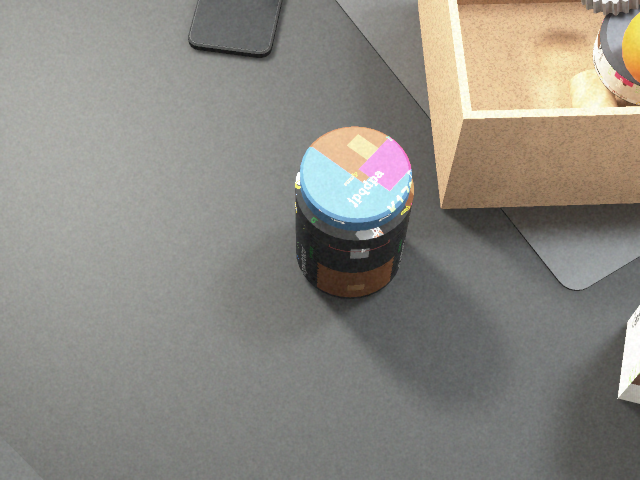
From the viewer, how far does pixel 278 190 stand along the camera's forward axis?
0.768 m

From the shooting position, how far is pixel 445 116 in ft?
2.382

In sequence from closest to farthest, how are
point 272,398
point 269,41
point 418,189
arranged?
point 272,398
point 418,189
point 269,41

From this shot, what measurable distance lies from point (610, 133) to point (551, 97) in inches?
5.35

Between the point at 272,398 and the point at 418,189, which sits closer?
the point at 272,398

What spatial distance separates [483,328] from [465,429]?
7.6cm

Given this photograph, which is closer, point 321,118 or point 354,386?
point 354,386

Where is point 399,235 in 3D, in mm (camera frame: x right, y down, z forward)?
(52, -3, 665)

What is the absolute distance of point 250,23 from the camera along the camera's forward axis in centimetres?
83.1

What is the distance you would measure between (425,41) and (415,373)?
27.8 cm

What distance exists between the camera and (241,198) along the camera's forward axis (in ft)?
2.507

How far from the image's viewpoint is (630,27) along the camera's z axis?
701mm

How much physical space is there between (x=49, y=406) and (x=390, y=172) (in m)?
0.281

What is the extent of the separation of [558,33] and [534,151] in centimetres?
18.7

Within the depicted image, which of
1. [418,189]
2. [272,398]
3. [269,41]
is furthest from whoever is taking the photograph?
[269,41]

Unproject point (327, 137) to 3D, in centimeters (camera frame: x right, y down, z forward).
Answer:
(0.5, -6.6, 65.2)

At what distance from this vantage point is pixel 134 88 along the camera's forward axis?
2.656 ft

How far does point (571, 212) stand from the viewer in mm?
761

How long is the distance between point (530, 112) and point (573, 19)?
22.4 centimetres

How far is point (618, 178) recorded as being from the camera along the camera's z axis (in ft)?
2.399

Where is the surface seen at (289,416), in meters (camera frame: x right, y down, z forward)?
(-0.021, 0.120, 0.686)

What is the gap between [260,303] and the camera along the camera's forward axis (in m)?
0.725

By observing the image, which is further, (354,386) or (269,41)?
(269,41)
